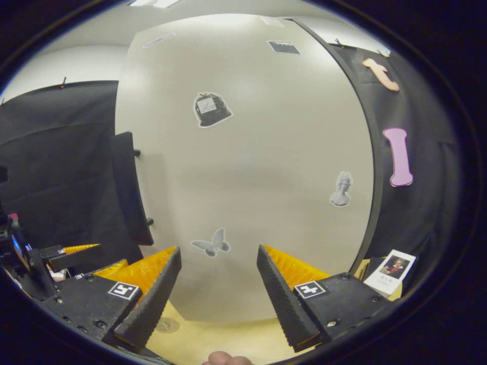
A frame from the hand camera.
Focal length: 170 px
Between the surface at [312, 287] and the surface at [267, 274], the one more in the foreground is the surface at [312, 287].
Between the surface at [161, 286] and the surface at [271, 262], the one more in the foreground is the surface at [161, 286].
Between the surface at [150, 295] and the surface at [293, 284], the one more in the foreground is the surface at [150, 295].
